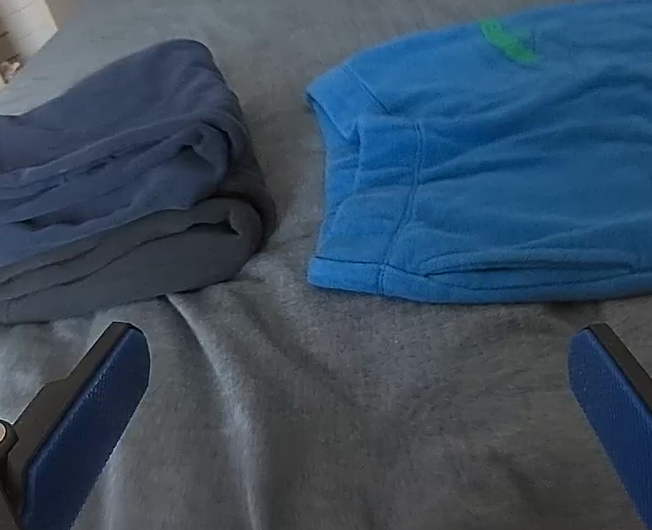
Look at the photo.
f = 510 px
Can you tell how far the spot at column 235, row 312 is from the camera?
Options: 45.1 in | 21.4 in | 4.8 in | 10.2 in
10.2 in
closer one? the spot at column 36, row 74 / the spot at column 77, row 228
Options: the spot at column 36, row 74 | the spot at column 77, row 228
the spot at column 77, row 228
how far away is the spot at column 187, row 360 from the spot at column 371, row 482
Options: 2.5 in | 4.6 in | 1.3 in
4.6 in
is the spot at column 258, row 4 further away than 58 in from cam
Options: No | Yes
No
